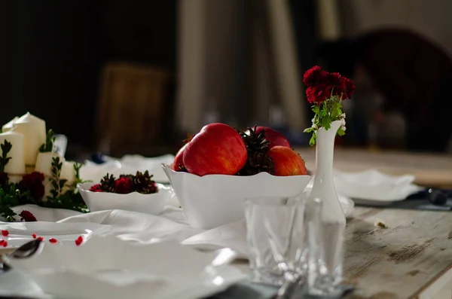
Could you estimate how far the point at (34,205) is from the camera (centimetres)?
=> 152.5 cm
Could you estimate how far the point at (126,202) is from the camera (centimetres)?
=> 149.6 cm
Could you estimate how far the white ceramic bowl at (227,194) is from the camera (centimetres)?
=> 138.5 cm
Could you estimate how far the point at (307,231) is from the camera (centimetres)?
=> 114.3 cm
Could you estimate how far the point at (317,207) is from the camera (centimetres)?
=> 114.6 cm
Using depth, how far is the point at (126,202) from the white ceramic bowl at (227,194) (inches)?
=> 7.6 in
